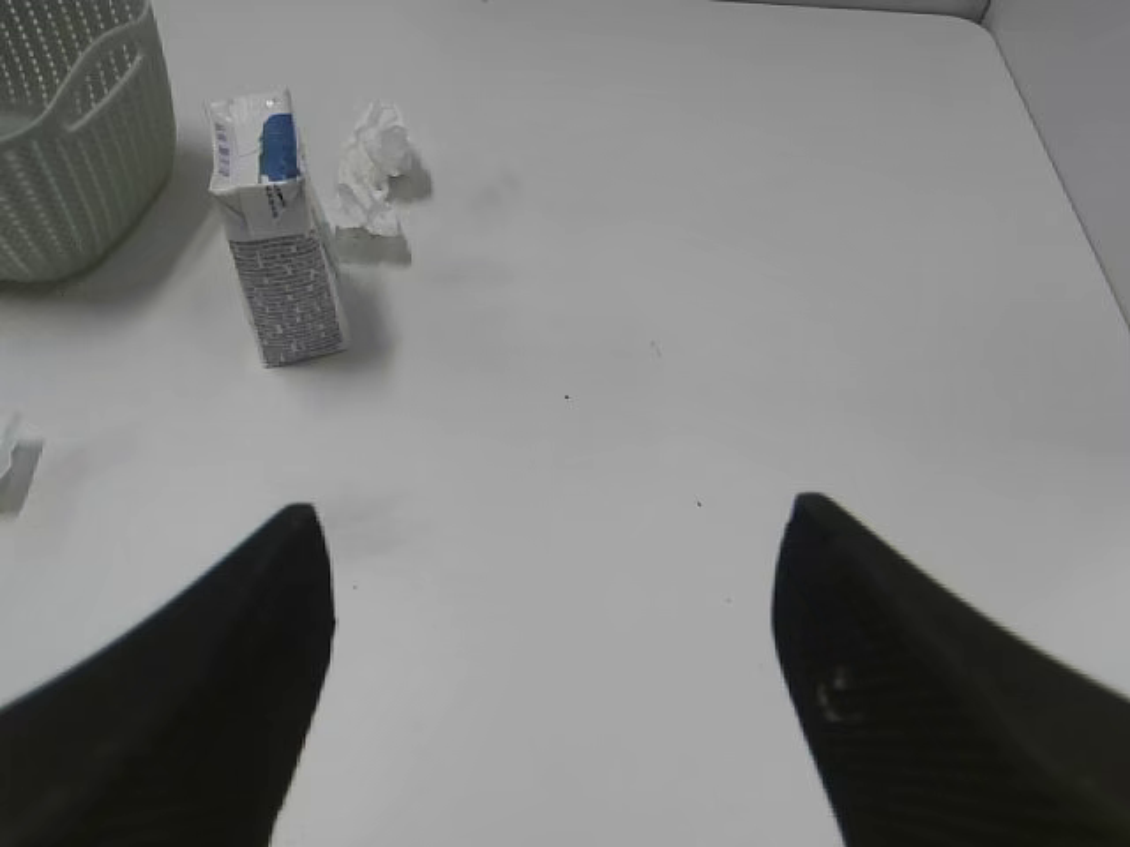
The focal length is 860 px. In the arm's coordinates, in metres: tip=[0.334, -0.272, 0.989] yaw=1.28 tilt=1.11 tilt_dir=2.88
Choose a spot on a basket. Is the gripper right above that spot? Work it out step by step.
Basket: at (69, 143)
Spot straight below the gripper: below the picture
Error right in the picture ≈ -0.203 m
Error up in the picture ≈ 0.254 m
Picture right, in the arm's axes = (cos(yaw), sin(yaw)) = (cos(1.28), sin(1.28)) = (0.287, 0.958)
Picture up, in the arm's axes = (-sin(yaw), cos(yaw)) = (-0.958, 0.287)
Move = error right × picture right + error up × picture up = -0.203 × (0.287, 0.958) + 0.254 × (-0.958, 0.287) = (-0.302, -0.122) m
Goal = tip + move = (0.334, -0.272) + (-0.302, -0.122) = (0.032, -0.394) m
Distance to move = √((-0.302)² + (-0.122)²) = 0.326 m
Lined up (within 0.02 m)? 0.326 ≥ 0.02, so no
